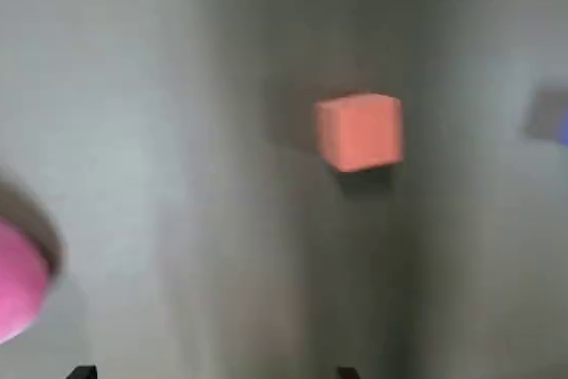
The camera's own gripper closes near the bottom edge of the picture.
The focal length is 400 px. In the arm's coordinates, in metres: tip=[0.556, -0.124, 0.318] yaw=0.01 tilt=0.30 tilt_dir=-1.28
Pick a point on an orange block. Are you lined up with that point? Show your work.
Orange block: pixel (359, 130)
Going straight down, the gripper lands at: (211, 174)
Offset right in the picture ≈ 0.145 m
Offset up in the picture ≈ 0.052 m
Picture right, in the arm's axes = (cos(yaw), sin(yaw)) = (cos(0.01), sin(0.01)) = (1.000, 0.010)
Picture up, in the arm's axes = (-sin(yaw), cos(yaw)) = (-0.010, 1.000)
Move = offset right · picture right + offset up · picture up = 0.145 · (1.000, 0.010) + 0.052 · (-0.010, 1.000) = (0.144, 0.053) m
New position = tip + move = (0.556, -0.124) + (0.144, 0.053) = (0.700, -0.071) m
Length of the move = √(0.144² + 0.053²) = 0.153 m
Lined up (within 0.02 m)? 0.153 ≥ 0.02, so no
